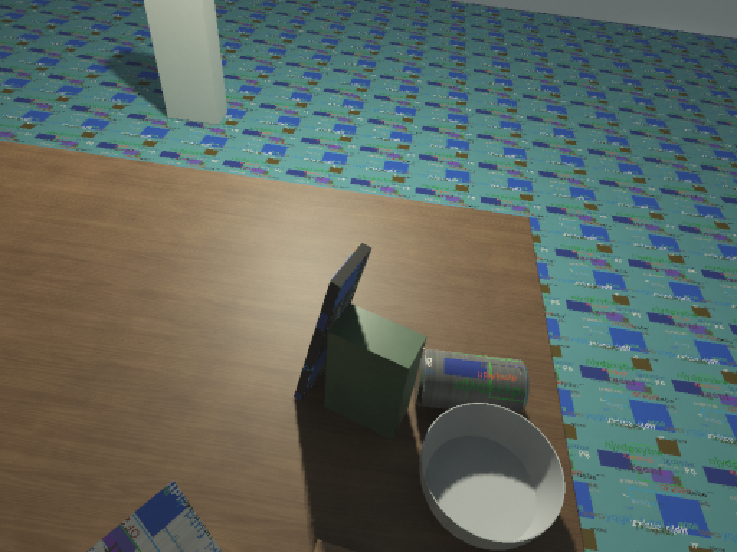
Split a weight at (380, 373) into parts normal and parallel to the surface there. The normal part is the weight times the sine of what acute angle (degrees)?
Approx. 0°
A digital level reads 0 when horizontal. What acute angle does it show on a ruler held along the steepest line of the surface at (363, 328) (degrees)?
Approx. 0°
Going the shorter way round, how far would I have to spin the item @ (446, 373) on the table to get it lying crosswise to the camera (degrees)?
Approx. 5°
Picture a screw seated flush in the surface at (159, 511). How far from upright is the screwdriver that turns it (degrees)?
Approx. 48°
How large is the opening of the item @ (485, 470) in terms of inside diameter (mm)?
Approx. 140 millimeters
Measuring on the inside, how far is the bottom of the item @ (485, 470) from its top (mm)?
Approx. 50 millimeters
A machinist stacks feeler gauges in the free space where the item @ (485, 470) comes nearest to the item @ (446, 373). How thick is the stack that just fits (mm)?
Approx. 6 millimeters
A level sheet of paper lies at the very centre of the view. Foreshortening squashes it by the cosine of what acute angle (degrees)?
Approx. 46°
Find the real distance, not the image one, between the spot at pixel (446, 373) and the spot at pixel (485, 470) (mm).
Approx. 112 millimeters
